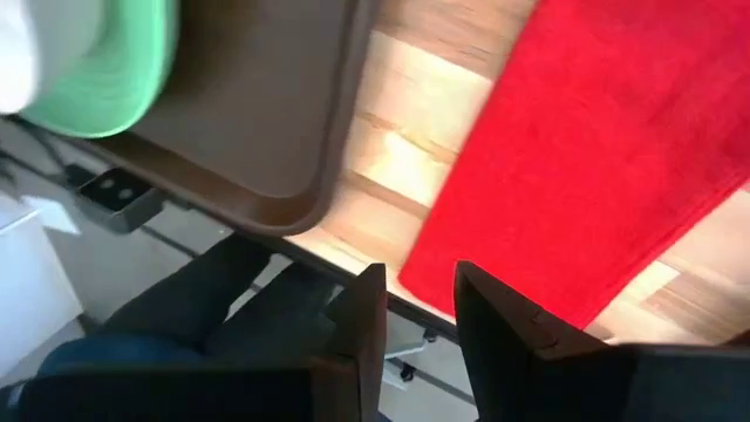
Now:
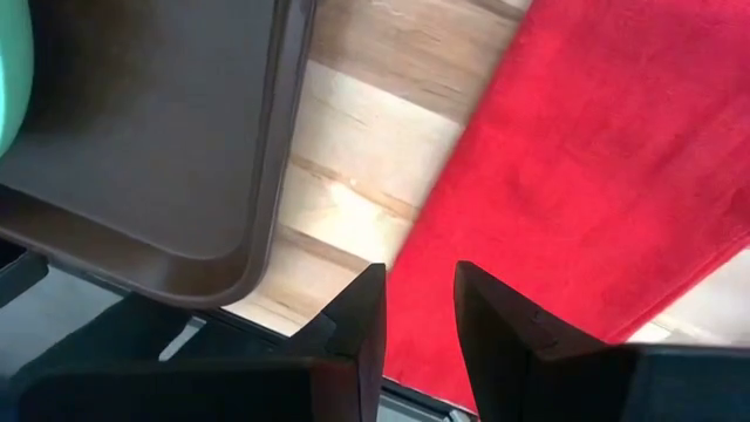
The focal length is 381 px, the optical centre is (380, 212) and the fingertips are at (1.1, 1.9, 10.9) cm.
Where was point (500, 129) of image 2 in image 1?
[523, 84]
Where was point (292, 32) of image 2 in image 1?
[362, 7]
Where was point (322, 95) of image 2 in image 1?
[382, 58]
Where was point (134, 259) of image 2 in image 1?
[231, 195]
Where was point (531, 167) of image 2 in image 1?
[549, 117]
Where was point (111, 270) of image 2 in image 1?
[214, 201]
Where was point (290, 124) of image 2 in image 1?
[357, 79]
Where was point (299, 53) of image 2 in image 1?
[366, 25]
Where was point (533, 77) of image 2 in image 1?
[551, 39]
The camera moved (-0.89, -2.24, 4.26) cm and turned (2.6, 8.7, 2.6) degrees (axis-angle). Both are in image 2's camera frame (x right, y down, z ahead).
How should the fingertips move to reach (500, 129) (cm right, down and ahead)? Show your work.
Match in image 1: (523, 84)
Lens distortion: small
Corrected for the turn = (523, 84) rotated by (-2.6, -8.7, -2.6) degrees = (453, 103)
Disparity in x = 453 - 500 = -47 px
Pixels from centre = 453 - 380 = 73 px
Depth = (focal length * move right - pixels from centre * move ahead) / disparity = (381 * (-0.89) - 73 * 4.26) / (-47) = (-339.09 - 310.98) / (-47) = -650.07 / (-47) = 13.8 cm
Right of the camera = (x - centre x) * depth / focal length = (500 - 380) * 13.8 / 381 = 4.3 cm
Down from the camera = (y - centre y) * depth / focal length = (129 - 212) * 13.8 / 381 = -3.0 cm
Offset = (right, down, depth) - fingertips = (4.3, -3.0, 13.8) - (1.1, 1.9, 10.9) = (3.2, -4.9, 2.9) cm
Between the fingers? no
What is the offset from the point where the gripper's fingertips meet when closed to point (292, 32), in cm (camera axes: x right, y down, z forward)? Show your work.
Match in image 1: (362, 7)
Lens distortion: small
Corrected for the turn = (362, 7) rotated by (-2.6, -8.7, -2.6) degrees = (295, 27)
Disparity in y = 27 - 32 = -5 px, too small to triangulate
Depth by eye ≈ 12.4 cm
Right of the camera = (x - centre x) * depth / focal length = (292 - 380) * 12.4 / 381 = -2.9 cm
Down from the camera = (y - centre y) * depth / focal length = (32 - 212) * 12.4 / 381 = -5.9 cm
Offset = (right, down, depth) - fingertips = (-2.9, -5.9, 12.4) - (1.1, 1.9, 10.9) = (-4.0, -7.8, 1.5) cm
Between the fingers? no
